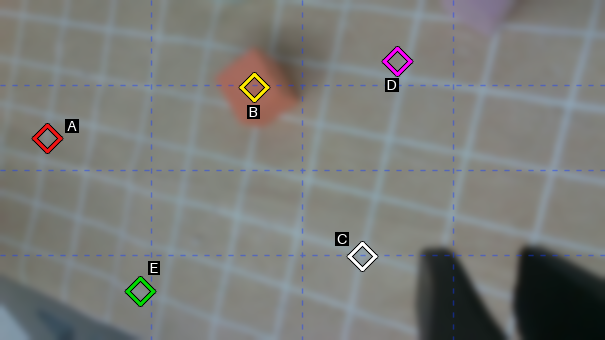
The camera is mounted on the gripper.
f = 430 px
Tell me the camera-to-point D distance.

Roughly 279 mm.

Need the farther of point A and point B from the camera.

point A

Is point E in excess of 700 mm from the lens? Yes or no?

no

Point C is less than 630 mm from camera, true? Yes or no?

yes

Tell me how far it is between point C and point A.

Best guess: 290 mm.

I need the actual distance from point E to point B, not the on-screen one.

Approximately 195 mm.

